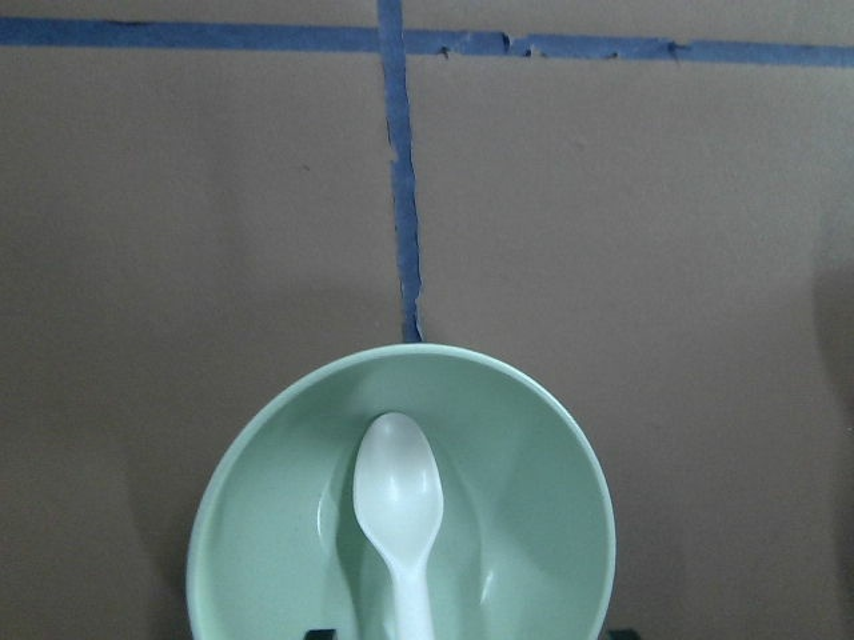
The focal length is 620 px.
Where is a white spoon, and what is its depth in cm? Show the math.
Pixel: (398, 503)
Edge pixels: (360, 526), (439, 526)
Apparent span = 439 - 360 = 79 px
True span ≈ 2.8 cm
Depth = focal length · true span / apparent span = 620 · 2.8 / 79 = 22.0 cm
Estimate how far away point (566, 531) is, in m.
0.22
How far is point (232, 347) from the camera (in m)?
0.23
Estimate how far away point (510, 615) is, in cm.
22.7
